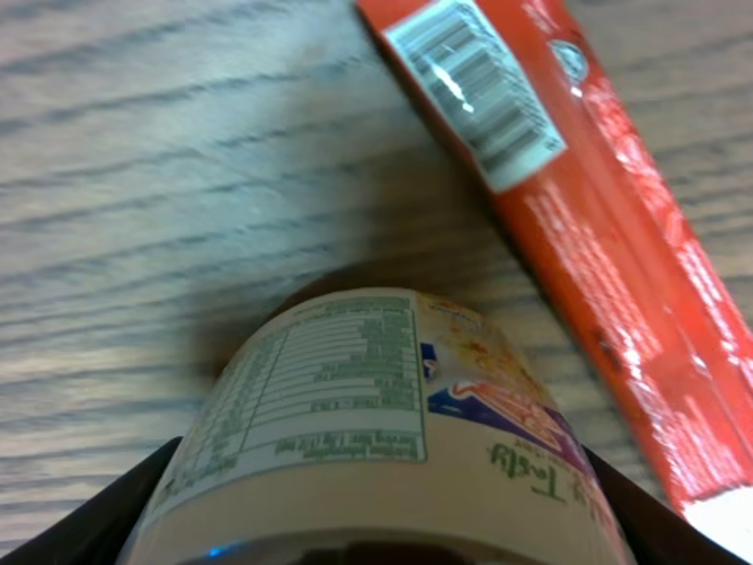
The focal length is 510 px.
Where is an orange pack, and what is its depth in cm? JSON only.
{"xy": [496, 61], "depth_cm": 8.6}
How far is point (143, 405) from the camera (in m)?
0.108
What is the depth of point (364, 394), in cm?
6.6
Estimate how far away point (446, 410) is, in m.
0.065
